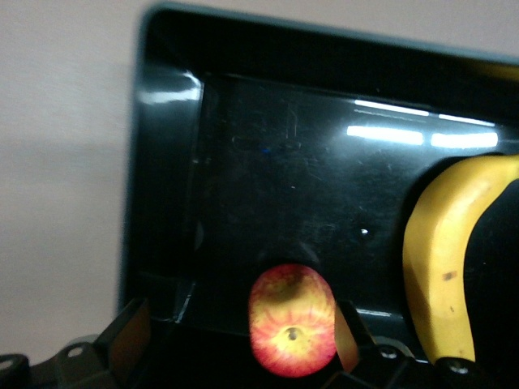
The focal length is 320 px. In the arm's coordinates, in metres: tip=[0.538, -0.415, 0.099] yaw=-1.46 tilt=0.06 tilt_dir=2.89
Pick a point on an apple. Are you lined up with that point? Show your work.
Apple: pixel (290, 299)
Going straight down, the gripper lands at: (252, 253)
Gap right in the image ≈ 0.028 m
Gap up in the image ≈ -0.012 m
Image right, in the arm's axes = (cos(yaw), sin(yaw)) = (cos(-1.46), sin(-1.46)) = (0.111, -0.994)
Image up, in the arm's axes = (-sin(yaw), cos(yaw)) = (0.994, 0.111)
Move = gap right × image right + gap up × image up = 0.028 × (0.111, -0.994) + (-0.012) × (0.994, 0.111) = (-0.009, -0.029) m
New position = tip + move = (0.538, -0.415) + (-0.009, -0.029) = (0.529, -0.444) m
Length of the move = √((-0.009)² + (-0.029)²) = 0.030 m
Lined up (within 0.02 m)? 0.030 ≥ 0.02, so no
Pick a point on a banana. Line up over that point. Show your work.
Banana: pixel (448, 211)
Going straight down, the gripper lands at: (252, 253)
Gap right in the image ≈ 0.140 m
Gap up in the image ≈ 0.041 m
Image right, in the arm's axes = (cos(yaw), sin(yaw)) = (cos(-1.46), sin(-1.46)) = (0.111, -0.994)
Image up, in the arm's axes = (-sin(yaw), cos(yaw)) = (0.994, 0.111)
Move = gap right × image right + gap up × image up = 0.140 × (0.111, -0.994) + 0.041 × (0.994, 0.111) = (0.056, -0.135) m
New position = tip + move = (0.538, -0.415) + (0.056, -0.135) = (0.594, -0.550) m
Length of the move = √(0.056² + (-0.135)²) = 0.146 m
Already lined up (within 0.02 m)? 0.146 ≥ 0.02, so no
